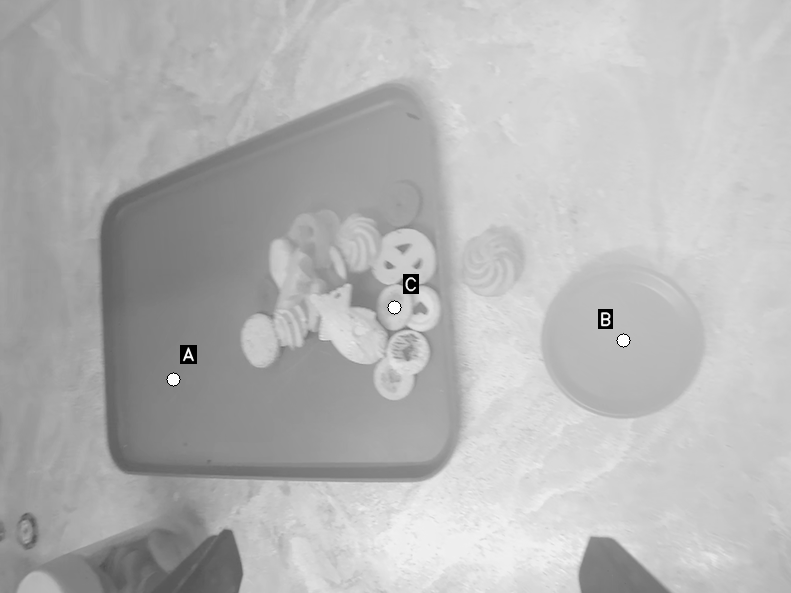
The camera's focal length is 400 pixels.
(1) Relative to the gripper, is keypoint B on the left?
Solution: No
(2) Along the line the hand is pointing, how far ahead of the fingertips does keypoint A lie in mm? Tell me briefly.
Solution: About 268 mm along the axis.
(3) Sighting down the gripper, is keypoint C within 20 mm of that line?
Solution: No
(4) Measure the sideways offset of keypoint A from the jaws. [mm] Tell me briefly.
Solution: Around 232 mm left.
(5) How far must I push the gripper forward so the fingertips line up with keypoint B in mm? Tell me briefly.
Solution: Something like 138 mm.
